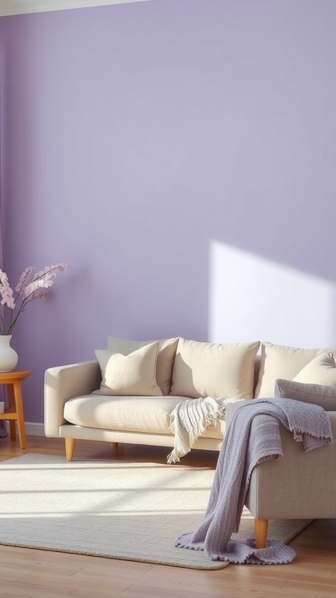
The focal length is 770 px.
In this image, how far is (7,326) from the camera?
6312 mm

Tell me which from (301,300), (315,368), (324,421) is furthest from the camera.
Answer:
(301,300)

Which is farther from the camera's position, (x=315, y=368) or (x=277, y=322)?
(x=277, y=322)

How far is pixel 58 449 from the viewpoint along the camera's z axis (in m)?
5.60

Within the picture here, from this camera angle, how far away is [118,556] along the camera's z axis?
3254 millimetres

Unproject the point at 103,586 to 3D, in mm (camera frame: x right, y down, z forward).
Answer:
(-247, 1099, 2947)

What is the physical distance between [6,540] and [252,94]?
354 centimetres

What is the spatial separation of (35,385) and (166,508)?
2483 mm

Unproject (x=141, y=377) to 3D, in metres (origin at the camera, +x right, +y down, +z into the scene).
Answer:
(-0.18, 0.54, 5.25)

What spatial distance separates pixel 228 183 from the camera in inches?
221

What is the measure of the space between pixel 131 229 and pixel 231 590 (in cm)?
343

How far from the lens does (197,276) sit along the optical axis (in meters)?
5.70

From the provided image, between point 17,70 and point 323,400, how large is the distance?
160 inches

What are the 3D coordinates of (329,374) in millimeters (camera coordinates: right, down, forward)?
(915, 428, 4359)

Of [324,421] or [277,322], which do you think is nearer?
[324,421]

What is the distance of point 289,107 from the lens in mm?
5418

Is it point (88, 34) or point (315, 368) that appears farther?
point (88, 34)

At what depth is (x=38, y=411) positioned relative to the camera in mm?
6250

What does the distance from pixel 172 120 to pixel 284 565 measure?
3.57m

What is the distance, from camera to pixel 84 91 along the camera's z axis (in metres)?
6.02

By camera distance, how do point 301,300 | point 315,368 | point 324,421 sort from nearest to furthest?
1. point 324,421
2. point 315,368
3. point 301,300

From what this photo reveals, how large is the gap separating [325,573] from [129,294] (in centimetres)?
316

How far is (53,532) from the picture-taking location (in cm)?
359
